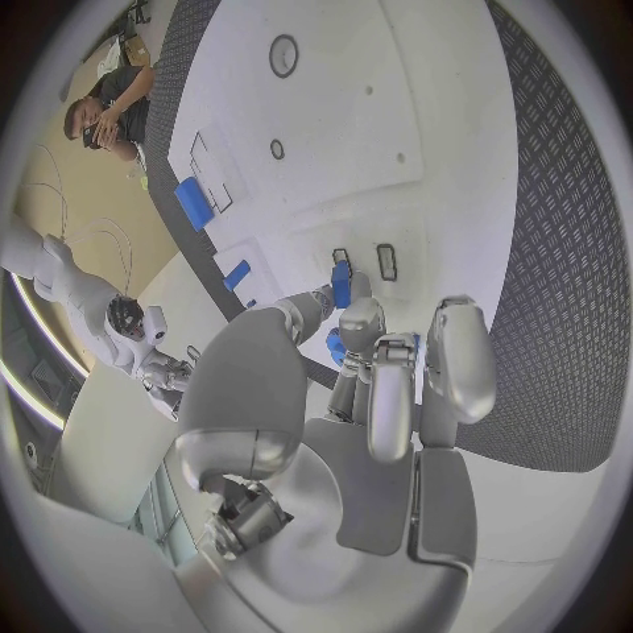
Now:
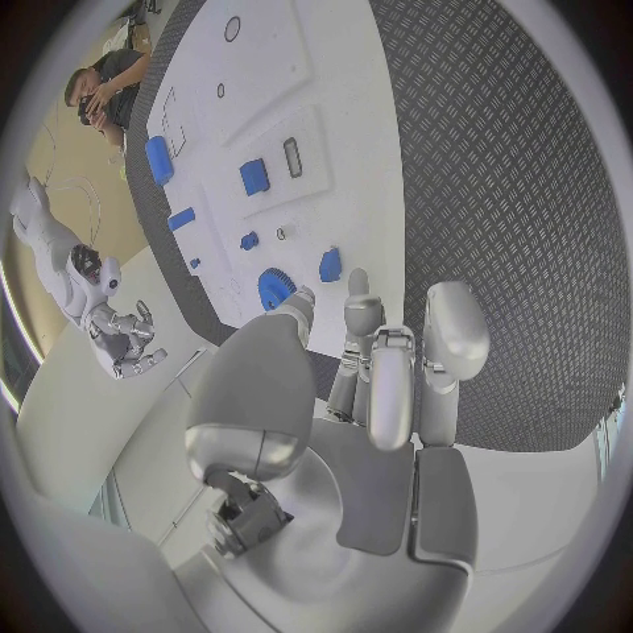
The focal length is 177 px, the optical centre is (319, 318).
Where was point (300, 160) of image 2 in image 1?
[395, 267]
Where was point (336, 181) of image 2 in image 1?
[432, 293]
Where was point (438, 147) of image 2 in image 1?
[534, 282]
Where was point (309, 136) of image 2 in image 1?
[411, 247]
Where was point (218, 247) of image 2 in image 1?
[279, 298]
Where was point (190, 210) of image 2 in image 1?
[244, 263]
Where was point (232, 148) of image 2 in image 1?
[298, 218]
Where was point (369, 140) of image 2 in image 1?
[476, 269]
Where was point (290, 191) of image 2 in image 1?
[379, 290]
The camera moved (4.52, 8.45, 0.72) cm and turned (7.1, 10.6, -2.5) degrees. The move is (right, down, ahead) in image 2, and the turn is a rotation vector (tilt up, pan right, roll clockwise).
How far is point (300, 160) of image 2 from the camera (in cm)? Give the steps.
Match in image 1: (395, 267)
Lens distortion: too large to triangulate
Depth by eye ≈ 11.3 cm
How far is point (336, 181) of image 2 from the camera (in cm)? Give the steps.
Match in image 1: (432, 293)
Lens distortion: too large to triangulate
Depth by eye ≈ 11.6 cm
